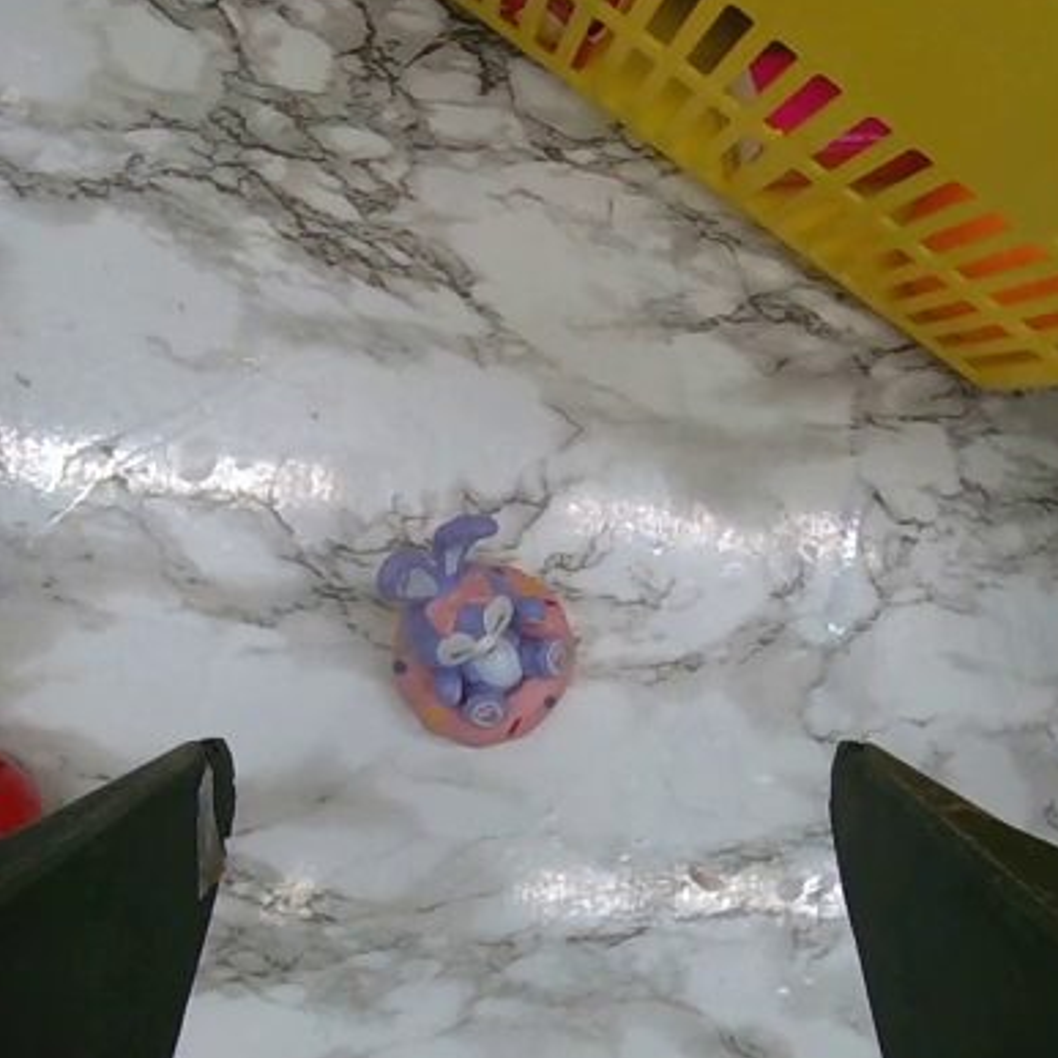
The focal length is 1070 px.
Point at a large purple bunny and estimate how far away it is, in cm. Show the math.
Pixel: (477, 635)
Edge pixels: (417, 655), (522, 596)
Span in pixels = sqrt((522 - 417)**2 + (655 - 596)**2) = 120 px
Physical span ~ 4.0 cm
Depth = focal length * physical span / span in pixels = 1070 * 4.0 / 120 = 35.7 cm
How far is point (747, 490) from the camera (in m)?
0.402
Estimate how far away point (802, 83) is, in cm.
29.4
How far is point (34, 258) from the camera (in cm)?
33.9
